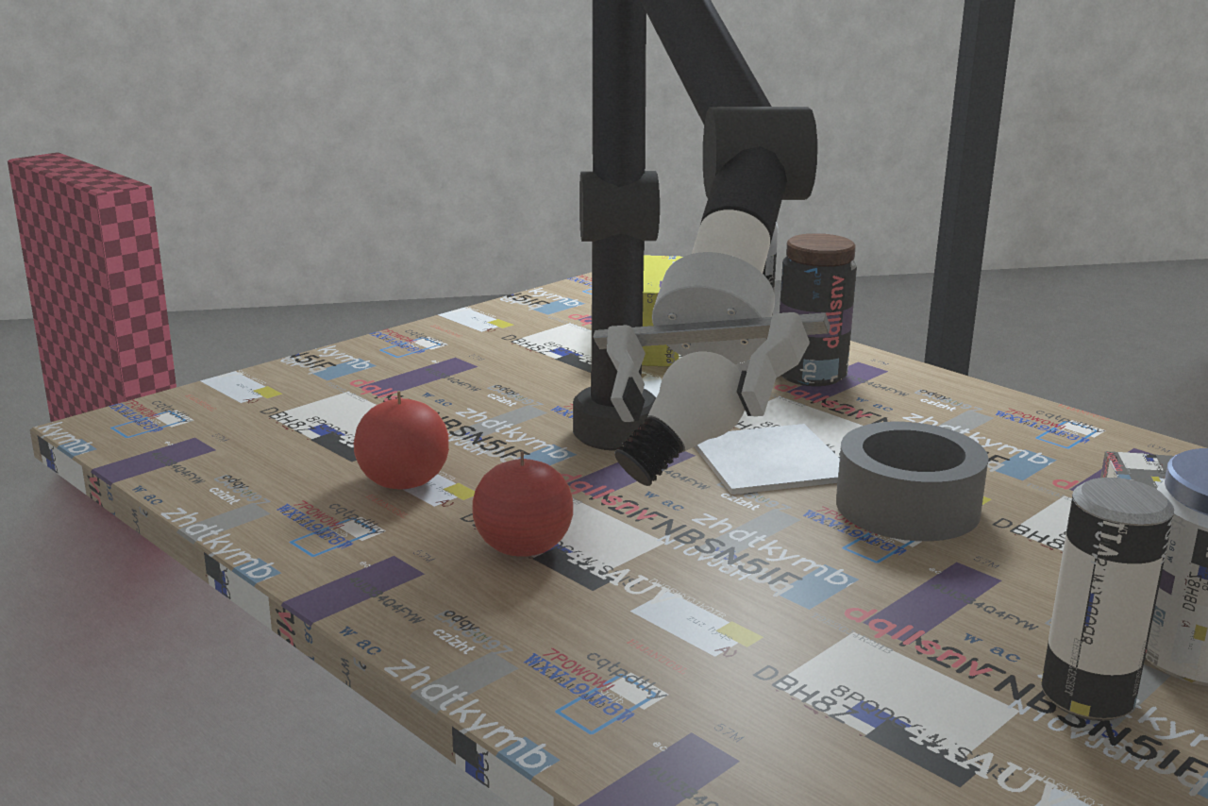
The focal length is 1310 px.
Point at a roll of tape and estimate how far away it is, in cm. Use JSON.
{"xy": [911, 493], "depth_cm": 93.8}
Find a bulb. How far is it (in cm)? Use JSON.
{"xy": [683, 414], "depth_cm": 65.3}
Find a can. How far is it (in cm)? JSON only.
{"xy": [1106, 596], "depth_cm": 72.1}
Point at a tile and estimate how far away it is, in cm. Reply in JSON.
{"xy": [770, 459], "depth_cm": 106.7}
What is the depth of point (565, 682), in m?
0.784
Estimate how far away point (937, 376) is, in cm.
125.8
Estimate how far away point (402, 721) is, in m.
0.788
